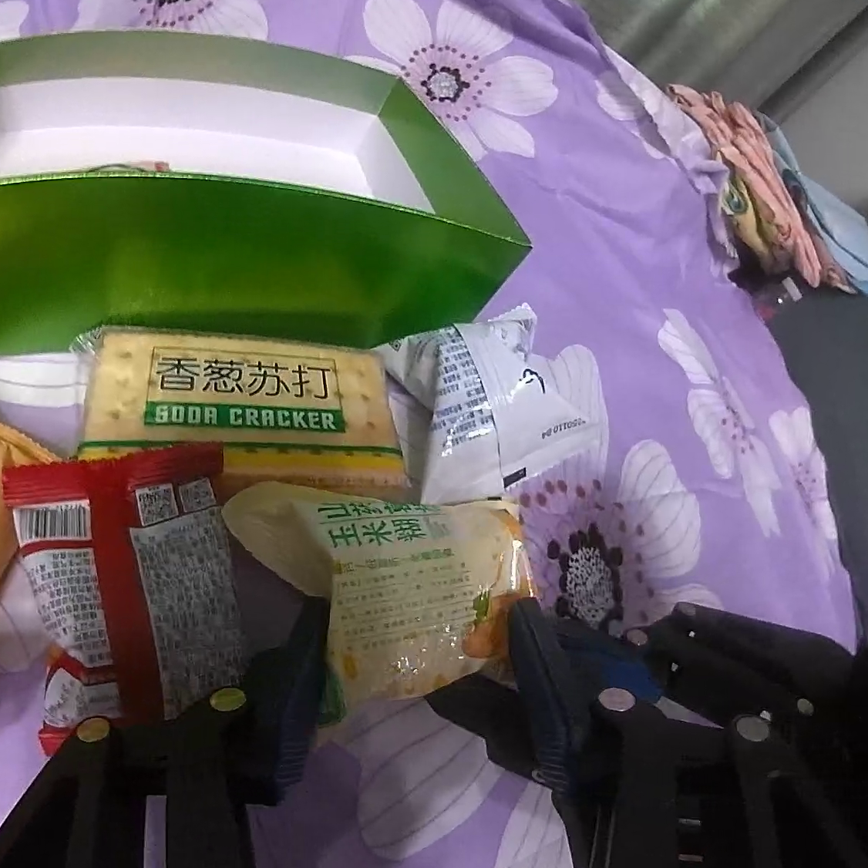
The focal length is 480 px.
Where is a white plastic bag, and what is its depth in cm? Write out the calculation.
Pixel: (498, 430)
Edge pixels: (469, 324), (513, 484)
Size in the image = sqrt((513 - 469)^2 + (484 - 324)^2) = 166 px
True size ≈ 5.7 cm
Depth = focal length * true size / size in the image = 480 * 5.7 / 166 = 16.5 cm
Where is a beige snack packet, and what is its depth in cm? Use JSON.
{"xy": [421, 587], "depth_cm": 10.9}
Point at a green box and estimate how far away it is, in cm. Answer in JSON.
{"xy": [48, 253], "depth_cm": 8.8}
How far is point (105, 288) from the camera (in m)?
0.110
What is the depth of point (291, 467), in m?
0.132
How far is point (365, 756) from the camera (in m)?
0.116
